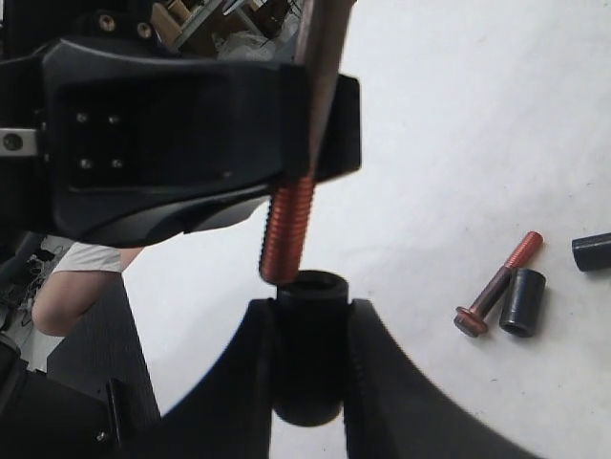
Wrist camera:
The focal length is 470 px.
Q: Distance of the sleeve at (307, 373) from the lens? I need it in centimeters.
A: Approx. 10.3 centimeters.
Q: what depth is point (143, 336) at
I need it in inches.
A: Approx. 21.1 inches.
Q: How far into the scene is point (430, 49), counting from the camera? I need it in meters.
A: Approx. 0.512 meters.
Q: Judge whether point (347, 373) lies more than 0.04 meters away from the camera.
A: Yes.
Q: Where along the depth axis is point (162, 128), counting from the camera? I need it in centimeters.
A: Approx. 10.1 centimeters.
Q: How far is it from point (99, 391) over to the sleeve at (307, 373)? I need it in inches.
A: Approx. 19.0 inches.
